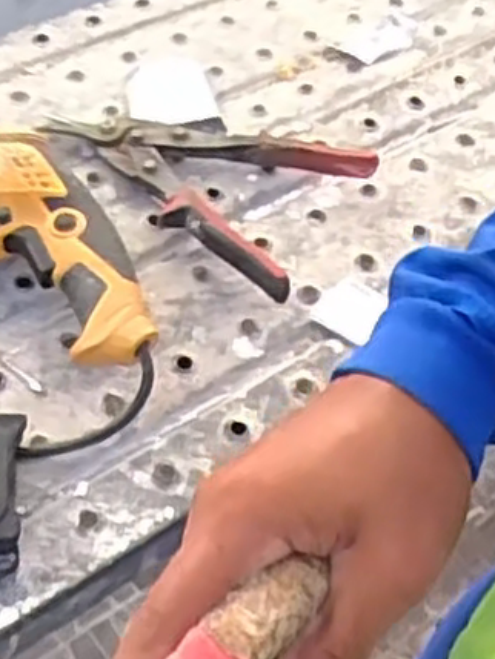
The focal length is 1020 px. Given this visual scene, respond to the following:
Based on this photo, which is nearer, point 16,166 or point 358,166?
point 16,166

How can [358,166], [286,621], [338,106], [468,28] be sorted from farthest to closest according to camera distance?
[468,28], [338,106], [358,166], [286,621]

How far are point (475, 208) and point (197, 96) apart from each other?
0.729 feet

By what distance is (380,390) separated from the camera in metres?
0.330

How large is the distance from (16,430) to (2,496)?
0.035m

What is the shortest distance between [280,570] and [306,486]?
0.025 m

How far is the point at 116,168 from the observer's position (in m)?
0.703

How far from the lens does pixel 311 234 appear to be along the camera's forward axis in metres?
0.702

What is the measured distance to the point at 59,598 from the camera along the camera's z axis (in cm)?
53.6

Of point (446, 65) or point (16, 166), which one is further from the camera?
point (446, 65)

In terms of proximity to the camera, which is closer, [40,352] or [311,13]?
[40,352]

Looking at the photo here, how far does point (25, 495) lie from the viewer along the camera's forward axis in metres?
0.561

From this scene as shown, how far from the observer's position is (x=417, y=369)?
1.108 feet

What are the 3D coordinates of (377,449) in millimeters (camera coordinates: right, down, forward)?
(38, 35, 317)

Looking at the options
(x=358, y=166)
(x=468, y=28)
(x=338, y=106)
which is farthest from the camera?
(x=468, y=28)

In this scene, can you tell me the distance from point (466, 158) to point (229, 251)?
229mm

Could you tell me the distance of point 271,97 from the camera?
31.24 inches

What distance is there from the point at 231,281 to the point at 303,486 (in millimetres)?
359

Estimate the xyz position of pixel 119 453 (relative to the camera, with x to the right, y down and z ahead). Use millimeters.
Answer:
(-72, 69, 583)

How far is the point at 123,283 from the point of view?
0.575 meters

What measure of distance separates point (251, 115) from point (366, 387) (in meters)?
0.475

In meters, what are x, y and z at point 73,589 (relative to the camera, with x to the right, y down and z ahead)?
(-0.089, 0.130, 0.538)

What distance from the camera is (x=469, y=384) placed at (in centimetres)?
33.4
